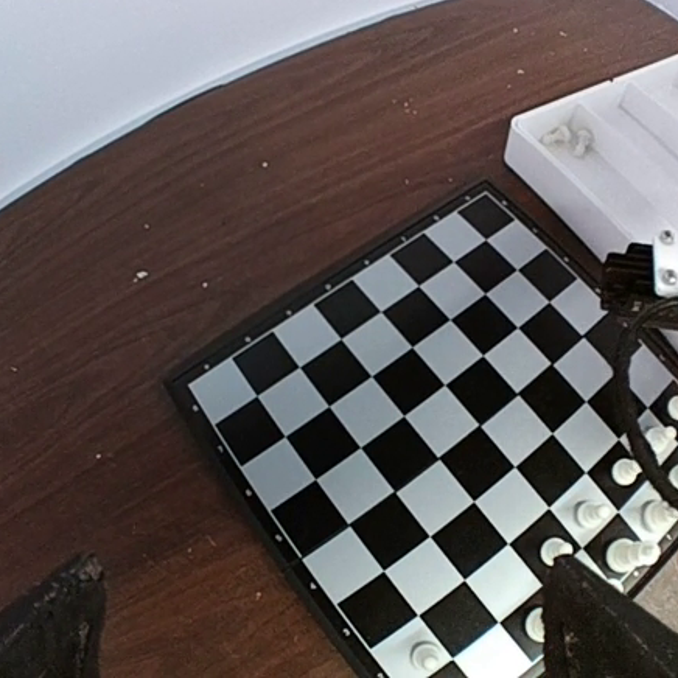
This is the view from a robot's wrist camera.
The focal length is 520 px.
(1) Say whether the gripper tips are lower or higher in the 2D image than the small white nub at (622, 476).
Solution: lower
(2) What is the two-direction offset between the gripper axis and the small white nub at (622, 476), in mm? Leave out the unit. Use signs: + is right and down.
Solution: (176, 106)
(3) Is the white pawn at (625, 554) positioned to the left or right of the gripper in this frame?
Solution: right
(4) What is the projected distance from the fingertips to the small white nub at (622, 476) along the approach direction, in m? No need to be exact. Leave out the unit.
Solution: 0.14
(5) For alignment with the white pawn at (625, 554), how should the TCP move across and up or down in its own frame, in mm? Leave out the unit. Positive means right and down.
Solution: (171, 134)
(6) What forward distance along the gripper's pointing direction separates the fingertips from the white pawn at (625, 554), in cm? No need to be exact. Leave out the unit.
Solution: 10
